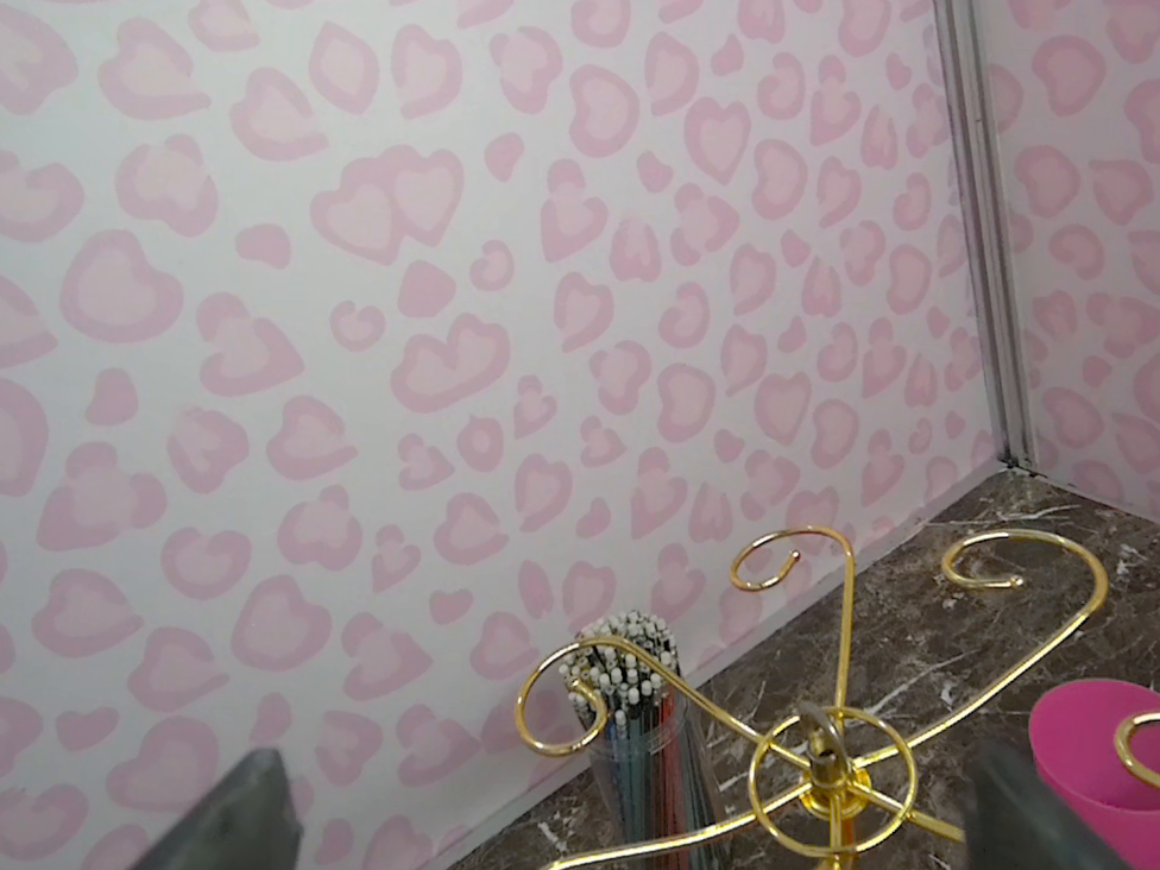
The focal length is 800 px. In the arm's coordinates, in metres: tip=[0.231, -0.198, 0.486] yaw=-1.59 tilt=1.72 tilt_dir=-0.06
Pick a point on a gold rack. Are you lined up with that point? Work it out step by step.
Gold rack: pixel (837, 792)
Where the gripper would land if lowered vertically: below the picture
Gap right in the picture ≈ 0.035 m
Gap up in the picture ≈ 0.138 m
Picture right, in the arm's axes = (cos(yaw), sin(yaw)) = (cos(-1.59), sin(-1.59)) = (-0.019, -1.000)
Picture up, in the arm's axes = (-sin(yaw), cos(yaw)) = (1.000, -0.019)
Move = gap right × picture right + gap up × picture up = 0.035 × (-0.019, -1.000) + 0.138 × (1.000, -0.019) = (0.137, -0.038) m
Goal = tip + move = (0.231, -0.198) + (0.137, -0.038) = (0.368, -0.236) m
Length of the move = √(0.137² + (-0.038)²) = 0.142 m
Lined up (within 0.02 m)? 0.142 ≥ 0.02, so no
